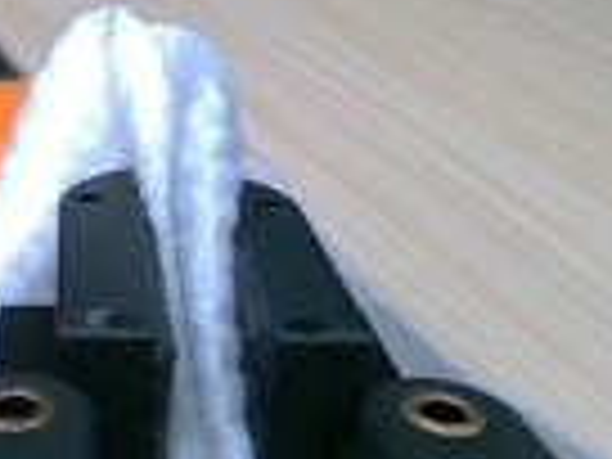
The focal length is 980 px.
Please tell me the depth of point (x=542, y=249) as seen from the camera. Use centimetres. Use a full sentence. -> Point (x=542, y=249) is at a depth of 36.1 centimetres.
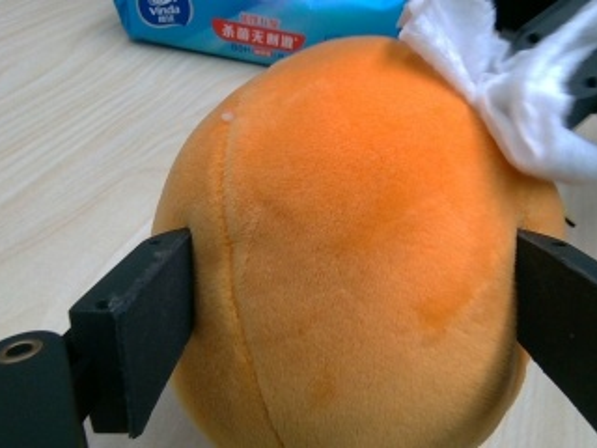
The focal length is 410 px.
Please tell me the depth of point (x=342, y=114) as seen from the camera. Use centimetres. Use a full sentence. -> Point (x=342, y=114) is at a depth of 8.1 centimetres.
